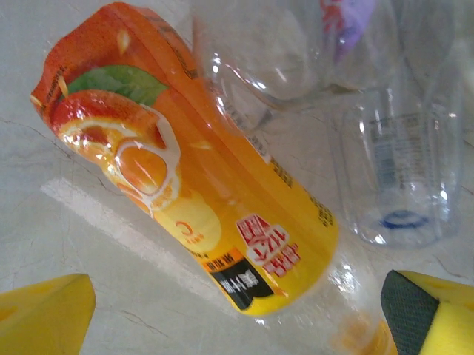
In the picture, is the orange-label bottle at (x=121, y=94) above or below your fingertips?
above
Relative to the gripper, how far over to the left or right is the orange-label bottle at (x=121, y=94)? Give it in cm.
left: 3.8 centimeters
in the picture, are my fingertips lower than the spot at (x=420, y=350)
no
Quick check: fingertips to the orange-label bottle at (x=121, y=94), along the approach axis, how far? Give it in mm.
29 millimeters
